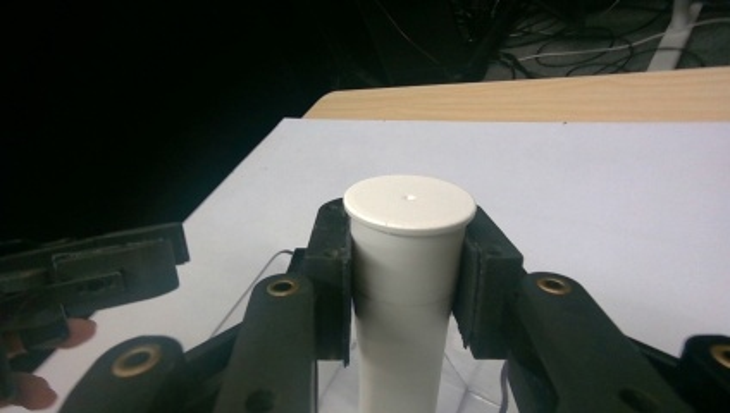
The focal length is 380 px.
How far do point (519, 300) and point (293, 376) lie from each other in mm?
42

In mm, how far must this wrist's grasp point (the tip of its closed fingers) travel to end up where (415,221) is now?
38

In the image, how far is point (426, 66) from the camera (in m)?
1.460

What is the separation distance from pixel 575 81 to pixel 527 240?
212 millimetres

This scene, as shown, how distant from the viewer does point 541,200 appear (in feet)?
0.910

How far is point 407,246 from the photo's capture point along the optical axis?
7.4 centimetres

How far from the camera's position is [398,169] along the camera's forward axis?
37.6 cm

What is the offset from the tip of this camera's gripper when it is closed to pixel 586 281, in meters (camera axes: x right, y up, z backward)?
(0.124, -0.039, -0.110)

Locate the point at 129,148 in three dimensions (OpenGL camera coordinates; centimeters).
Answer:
(-56.9, 13.9, -90.3)

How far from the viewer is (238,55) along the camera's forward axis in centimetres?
110.7

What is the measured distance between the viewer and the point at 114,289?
0.156m

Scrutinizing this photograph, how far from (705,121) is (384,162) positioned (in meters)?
0.263

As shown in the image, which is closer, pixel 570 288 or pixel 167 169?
pixel 570 288

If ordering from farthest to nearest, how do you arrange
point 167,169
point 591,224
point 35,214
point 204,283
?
point 167,169
point 35,214
point 204,283
point 591,224

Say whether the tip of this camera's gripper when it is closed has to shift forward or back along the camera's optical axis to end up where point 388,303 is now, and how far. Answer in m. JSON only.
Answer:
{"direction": "back", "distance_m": 0.032}

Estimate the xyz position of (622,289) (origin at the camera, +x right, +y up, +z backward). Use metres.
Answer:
(0.146, -0.048, -0.211)

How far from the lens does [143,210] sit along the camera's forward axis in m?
0.940

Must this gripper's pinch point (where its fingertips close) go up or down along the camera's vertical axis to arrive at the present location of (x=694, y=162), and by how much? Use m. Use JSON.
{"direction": "up", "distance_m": 0.035}

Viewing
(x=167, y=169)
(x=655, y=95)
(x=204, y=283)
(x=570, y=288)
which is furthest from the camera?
(x=167, y=169)

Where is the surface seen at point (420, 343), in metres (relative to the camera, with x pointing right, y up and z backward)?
(0.013, -0.031, -0.086)

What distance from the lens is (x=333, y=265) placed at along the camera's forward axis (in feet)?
0.237

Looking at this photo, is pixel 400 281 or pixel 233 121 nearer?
pixel 400 281

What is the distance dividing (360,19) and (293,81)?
375mm

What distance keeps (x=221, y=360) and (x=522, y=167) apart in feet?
0.960

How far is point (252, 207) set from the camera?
17.86 inches

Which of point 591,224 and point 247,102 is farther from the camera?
point 247,102

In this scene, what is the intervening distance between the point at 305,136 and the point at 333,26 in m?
0.987
